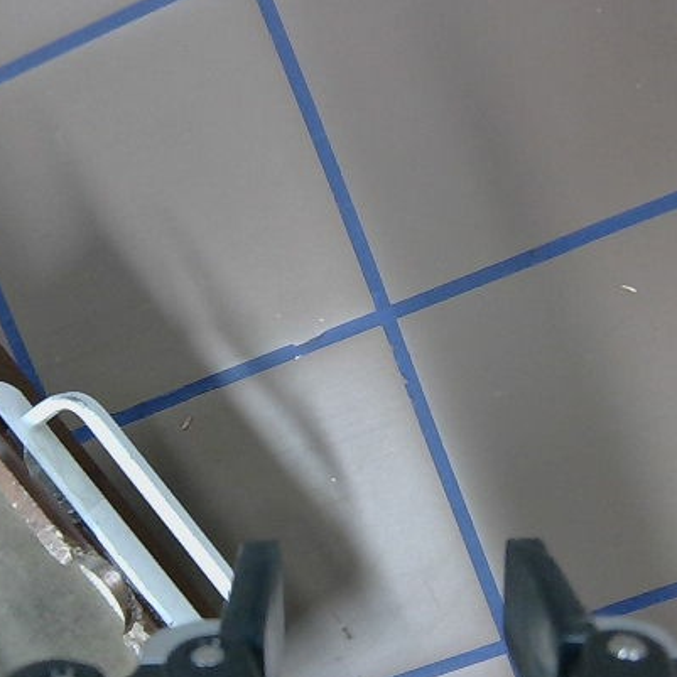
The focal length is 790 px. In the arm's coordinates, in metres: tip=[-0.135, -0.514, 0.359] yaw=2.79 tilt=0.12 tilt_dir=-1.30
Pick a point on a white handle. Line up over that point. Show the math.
White handle: at (27, 421)
Spot straight below the gripper: (409, 388)
Offset right in the image ≈ -0.174 m
Offset up in the image ≈ 0.003 m
Image right, in the arm's axes = (cos(yaw), sin(yaw)) = (cos(2.79), sin(2.79)) = (-0.939, 0.344)
Image up, in the arm's axes = (-sin(yaw), cos(yaw)) = (-0.344, -0.939)
Move = offset right · image right + offset up · image up = -0.174 · (-0.939, 0.344) + 0.003 · (-0.344, -0.939) = (0.162, -0.063) m
New position = tip + move = (-0.135, -0.514) + (0.162, -0.063) = (0.027, -0.577) m
Distance to move = √(0.162² + (-0.063)²) = 0.174 m
Lined up to begin with (within 0.02 m)? 0.174 ≥ 0.02, so no
